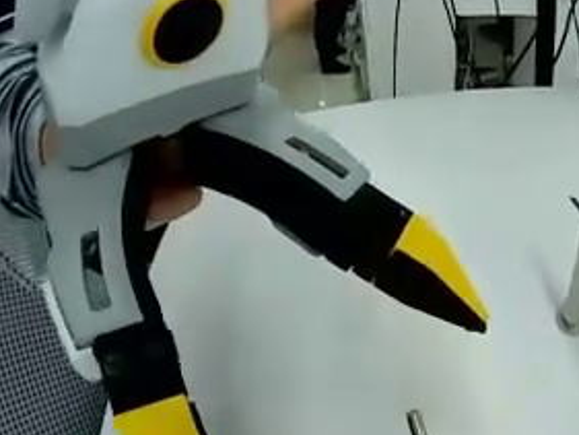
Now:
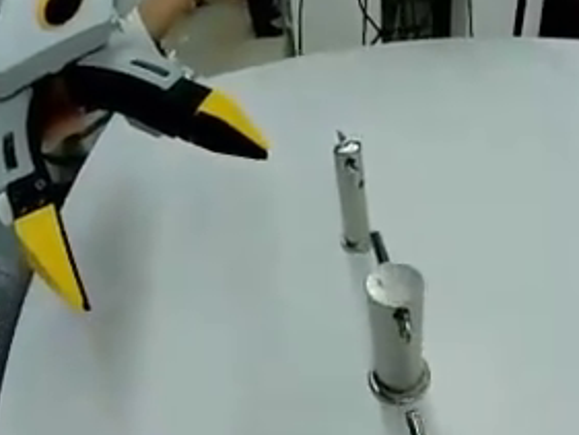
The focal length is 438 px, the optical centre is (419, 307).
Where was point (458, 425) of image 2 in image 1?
out of view
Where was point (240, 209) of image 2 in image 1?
hidden
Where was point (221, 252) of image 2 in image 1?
[403, 325]
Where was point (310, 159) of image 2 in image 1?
[482, 217]
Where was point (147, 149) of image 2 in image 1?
hidden
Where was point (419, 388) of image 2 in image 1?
out of view
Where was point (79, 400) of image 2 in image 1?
out of view
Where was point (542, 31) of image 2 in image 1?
out of view
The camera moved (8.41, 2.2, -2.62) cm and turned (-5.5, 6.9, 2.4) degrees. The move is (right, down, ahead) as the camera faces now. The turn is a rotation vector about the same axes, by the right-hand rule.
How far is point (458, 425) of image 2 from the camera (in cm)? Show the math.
In image 1: out of view, so can't triangulate
Estimated depth: about 17.8 cm
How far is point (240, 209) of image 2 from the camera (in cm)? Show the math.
In image 1: hidden, so can't triangulate
Estimated depth: about 26.6 cm
